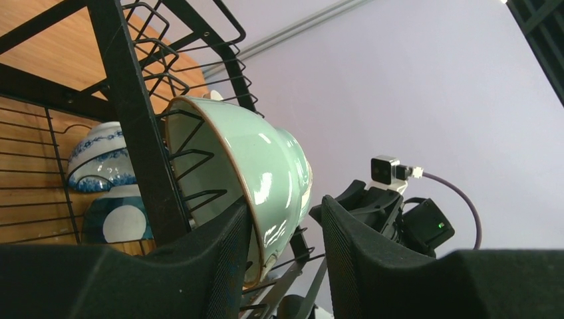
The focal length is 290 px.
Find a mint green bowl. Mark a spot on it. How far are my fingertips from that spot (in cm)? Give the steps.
Where the fingertips would meet: pixel (285, 198), depth ≈ 14.9 cm
Mint green bowl: pixel (257, 167), depth ≈ 13.1 cm
Forward = object depth - fingertip depth = 13.1 - 14.9 = -1.8 cm
Right of the fingertips ≈ -1.3 cm
Down from the fingertips ≈ -1.6 cm
Total distance = sqrt(forward^2 + right^2 + down^2) = sqrt((-1.8)^2 + (-1.3)^2 + (-1.6)^2) = 2.7 cm
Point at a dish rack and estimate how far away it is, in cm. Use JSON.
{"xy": [50, 111], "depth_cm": 36.7}
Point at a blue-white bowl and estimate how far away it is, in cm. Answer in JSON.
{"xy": [100, 169], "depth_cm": 37.5}
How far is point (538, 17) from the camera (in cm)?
230.6
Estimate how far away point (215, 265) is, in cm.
6.9
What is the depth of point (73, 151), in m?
0.32
